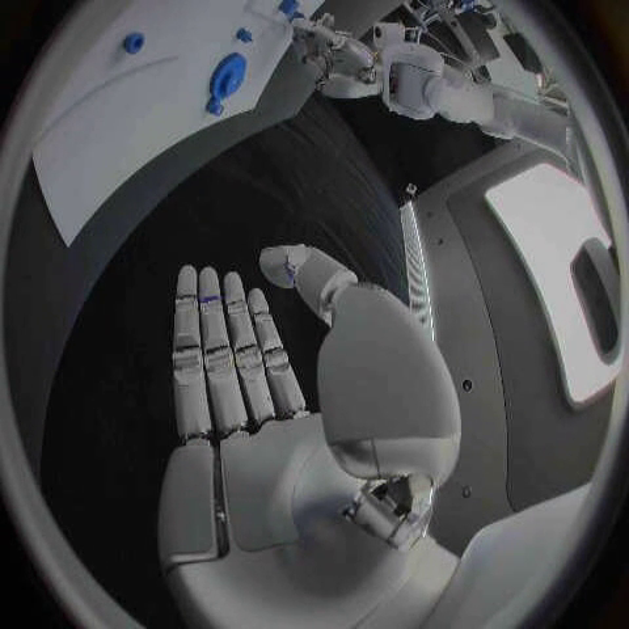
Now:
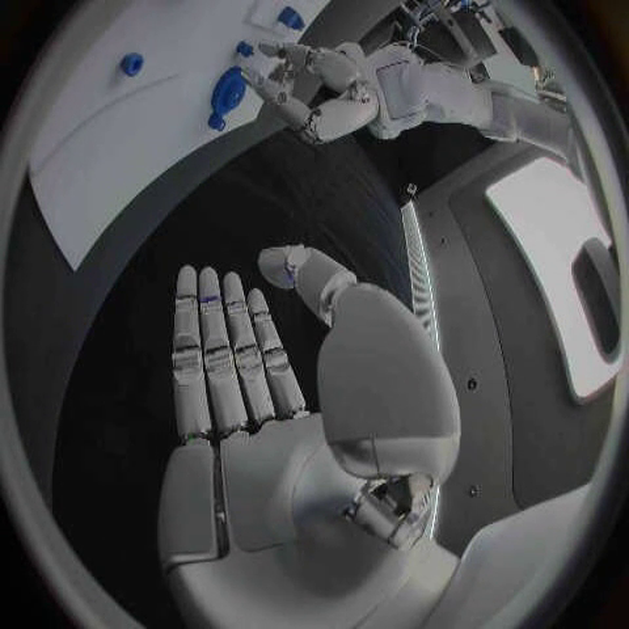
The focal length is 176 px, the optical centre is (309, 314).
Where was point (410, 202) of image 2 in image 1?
[410, 202]
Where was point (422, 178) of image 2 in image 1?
[422, 179]
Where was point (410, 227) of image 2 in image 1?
[409, 227]
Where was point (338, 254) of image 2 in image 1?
[336, 251]
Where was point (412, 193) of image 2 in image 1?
[411, 193]
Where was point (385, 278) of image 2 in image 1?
[384, 278]
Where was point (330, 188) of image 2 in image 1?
[330, 184]
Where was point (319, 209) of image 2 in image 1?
[317, 205]
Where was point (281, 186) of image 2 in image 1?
[279, 181]
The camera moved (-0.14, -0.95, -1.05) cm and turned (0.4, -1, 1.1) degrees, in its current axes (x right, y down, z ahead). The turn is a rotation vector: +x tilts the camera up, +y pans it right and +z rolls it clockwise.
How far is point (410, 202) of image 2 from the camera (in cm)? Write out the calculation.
Match in image 1: (410, 202)
Lens distortion: too large to triangulate
Depth by eye: about 238.7 cm
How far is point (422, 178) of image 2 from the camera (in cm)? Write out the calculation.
Match in image 1: (422, 179)
Lens distortion: too large to triangulate
Depth by eye: about 212.5 cm
